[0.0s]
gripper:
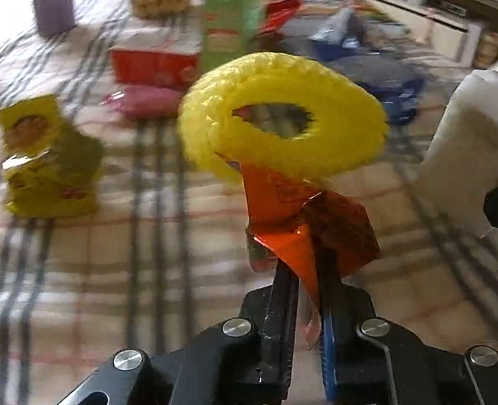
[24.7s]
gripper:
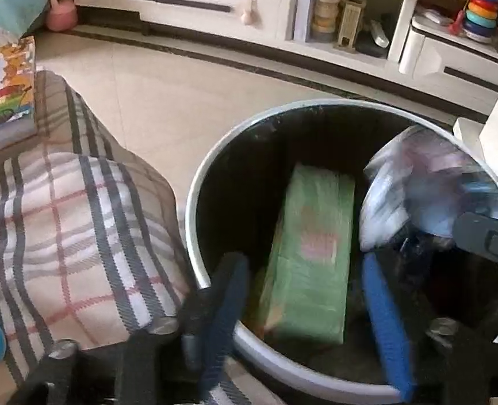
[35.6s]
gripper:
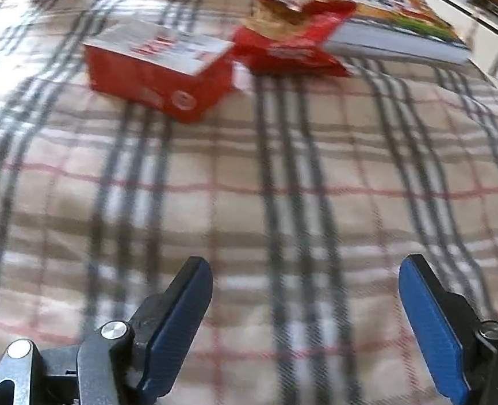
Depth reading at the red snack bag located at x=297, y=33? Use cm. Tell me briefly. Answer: Maybe 20.4 cm.
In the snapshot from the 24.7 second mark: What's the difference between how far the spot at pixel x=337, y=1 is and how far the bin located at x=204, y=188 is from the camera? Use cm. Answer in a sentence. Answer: The spot at pixel x=337, y=1 sits 87.9 cm further back.
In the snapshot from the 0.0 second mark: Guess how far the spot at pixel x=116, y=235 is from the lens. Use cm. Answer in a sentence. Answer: It's roughly 17.5 cm from the lens.
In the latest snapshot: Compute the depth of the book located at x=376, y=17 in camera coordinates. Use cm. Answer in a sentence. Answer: That's 26.8 cm.
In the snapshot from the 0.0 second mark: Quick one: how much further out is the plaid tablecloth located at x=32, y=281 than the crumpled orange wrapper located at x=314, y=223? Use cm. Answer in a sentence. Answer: It's 4.3 cm deeper.
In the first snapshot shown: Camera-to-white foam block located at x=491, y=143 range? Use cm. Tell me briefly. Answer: Looks like 10.3 cm.
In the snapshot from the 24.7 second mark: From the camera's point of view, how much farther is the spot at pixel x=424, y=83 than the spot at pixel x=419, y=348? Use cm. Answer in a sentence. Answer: It's 101.3 cm deeper.
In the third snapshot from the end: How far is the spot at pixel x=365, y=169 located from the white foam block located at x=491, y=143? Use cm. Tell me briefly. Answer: Best guess: 10.6 cm.
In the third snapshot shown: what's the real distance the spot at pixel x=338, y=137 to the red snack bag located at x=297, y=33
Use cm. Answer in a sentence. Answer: I'd say 7.2 cm.
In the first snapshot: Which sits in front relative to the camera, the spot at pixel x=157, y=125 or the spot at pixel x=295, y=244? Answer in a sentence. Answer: That would be the spot at pixel x=295, y=244.
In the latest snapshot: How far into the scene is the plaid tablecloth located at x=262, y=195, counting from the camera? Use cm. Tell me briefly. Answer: 16.8 cm.
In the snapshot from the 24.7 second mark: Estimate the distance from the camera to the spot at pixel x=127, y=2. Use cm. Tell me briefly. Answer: Somewhere near 133.0 cm.
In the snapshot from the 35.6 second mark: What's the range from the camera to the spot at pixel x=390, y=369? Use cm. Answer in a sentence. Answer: The spot at pixel x=390, y=369 sits about 12.7 cm away.
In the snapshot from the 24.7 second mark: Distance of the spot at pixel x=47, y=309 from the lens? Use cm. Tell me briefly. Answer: Looks like 15.0 cm.
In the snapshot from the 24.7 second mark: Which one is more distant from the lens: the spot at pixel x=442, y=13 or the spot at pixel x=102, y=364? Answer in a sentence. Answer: The more distant is the spot at pixel x=442, y=13.
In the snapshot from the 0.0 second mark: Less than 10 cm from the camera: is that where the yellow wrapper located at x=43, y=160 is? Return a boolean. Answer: false
